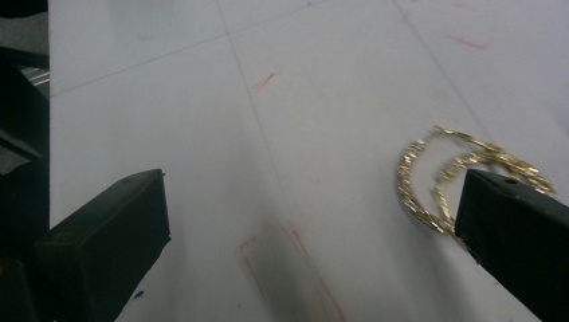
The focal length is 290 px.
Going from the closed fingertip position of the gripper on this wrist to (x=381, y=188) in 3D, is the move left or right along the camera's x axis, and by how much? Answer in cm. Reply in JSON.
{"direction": "right", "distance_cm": 3.2}

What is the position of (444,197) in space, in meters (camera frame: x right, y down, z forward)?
(0.065, 0.015, 0.118)

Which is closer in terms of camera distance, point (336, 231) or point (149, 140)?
point (336, 231)

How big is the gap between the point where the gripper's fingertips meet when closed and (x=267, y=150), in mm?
30

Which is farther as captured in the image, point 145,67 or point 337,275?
point 145,67

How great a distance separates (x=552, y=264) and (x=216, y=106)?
0.134 meters

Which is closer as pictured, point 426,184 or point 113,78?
point 426,184

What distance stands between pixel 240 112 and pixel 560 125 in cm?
14.1

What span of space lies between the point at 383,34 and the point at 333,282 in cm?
12.4

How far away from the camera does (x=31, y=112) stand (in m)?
0.163

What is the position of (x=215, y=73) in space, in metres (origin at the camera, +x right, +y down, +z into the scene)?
(-0.036, -0.047, 0.155)

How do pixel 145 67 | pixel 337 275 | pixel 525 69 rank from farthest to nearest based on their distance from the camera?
pixel 145 67 → pixel 525 69 → pixel 337 275

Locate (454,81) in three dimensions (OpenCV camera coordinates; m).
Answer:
(0.081, -0.038, 0.137)

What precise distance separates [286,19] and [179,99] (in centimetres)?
7.4

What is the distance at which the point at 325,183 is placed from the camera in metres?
0.127

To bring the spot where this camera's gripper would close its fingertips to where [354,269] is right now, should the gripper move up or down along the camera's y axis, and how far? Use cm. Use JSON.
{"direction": "down", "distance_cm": 3.6}

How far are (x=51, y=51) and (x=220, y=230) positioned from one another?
0.156 metres

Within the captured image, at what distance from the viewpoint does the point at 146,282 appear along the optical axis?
0.395ft

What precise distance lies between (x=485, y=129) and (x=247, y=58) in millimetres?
119

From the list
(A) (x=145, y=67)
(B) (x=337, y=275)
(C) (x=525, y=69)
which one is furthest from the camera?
(A) (x=145, y=67)

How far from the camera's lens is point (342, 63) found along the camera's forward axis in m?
0.148

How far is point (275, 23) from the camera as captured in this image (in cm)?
16.3

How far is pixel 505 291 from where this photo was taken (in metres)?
0.104

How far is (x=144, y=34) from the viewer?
0.562 feet

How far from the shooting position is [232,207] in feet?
0.419

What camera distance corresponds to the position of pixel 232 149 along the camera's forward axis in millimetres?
138

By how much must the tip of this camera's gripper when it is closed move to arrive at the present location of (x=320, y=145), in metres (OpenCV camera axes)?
(0.008, -0.013, 0.021)
